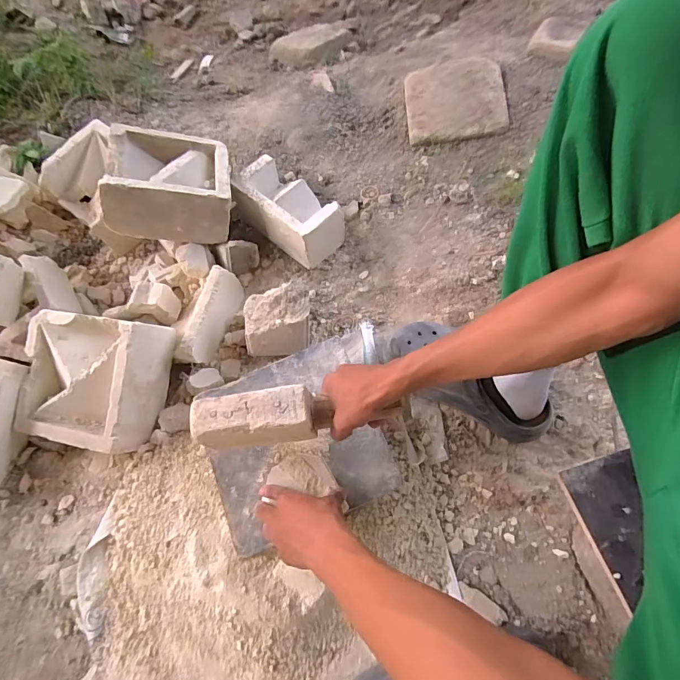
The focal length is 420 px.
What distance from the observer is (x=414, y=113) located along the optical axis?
87.5 cm

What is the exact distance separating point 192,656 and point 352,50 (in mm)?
1476

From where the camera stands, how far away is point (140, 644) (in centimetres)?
53.7

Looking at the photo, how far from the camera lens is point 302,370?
63.9cm

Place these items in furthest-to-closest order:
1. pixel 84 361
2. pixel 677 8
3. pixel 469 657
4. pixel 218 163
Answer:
pixel 218 163, pixel 84 361, pixel 677 8, pixel 469 657

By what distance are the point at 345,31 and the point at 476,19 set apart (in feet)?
1.270

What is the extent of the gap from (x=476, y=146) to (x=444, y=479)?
66.0 centimetres

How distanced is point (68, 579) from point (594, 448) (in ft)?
2.575

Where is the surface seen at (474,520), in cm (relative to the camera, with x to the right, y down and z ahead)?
(19.9, 26.7, 59.7)

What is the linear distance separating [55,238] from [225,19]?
1.092 meters

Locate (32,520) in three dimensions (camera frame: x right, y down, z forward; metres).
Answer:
(-0.474, 0.280, 0.649)

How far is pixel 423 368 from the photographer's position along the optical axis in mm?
425

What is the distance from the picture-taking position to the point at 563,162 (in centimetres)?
34.8

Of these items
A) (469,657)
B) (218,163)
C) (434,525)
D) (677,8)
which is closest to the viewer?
(469,657)

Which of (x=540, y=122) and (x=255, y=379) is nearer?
(x=255, y=379)

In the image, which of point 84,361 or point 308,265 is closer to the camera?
point 84,361

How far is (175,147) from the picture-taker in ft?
2.624

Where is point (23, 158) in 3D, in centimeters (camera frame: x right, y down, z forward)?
(-64.3, -36.6, 89.0)

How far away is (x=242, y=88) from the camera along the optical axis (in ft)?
3.964

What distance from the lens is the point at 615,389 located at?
43.3 cm

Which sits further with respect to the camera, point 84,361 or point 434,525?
point 84,361

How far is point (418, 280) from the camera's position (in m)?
0.771

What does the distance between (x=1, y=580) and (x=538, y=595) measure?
2.523 feet
